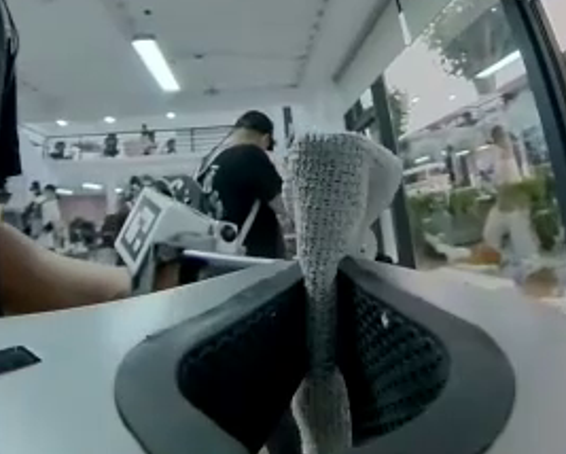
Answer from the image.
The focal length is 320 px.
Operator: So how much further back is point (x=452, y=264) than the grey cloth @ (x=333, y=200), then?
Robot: Depth difference is 2035 mm.
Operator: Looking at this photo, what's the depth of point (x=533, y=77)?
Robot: That's 930 mm.
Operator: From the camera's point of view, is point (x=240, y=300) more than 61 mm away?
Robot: Yes.
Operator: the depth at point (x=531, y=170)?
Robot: The depth is 1208 mm.
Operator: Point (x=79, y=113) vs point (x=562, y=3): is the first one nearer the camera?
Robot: No.
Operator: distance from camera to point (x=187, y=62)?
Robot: Around 3123 mm.
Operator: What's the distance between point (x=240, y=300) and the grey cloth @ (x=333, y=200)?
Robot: approx 40 mm
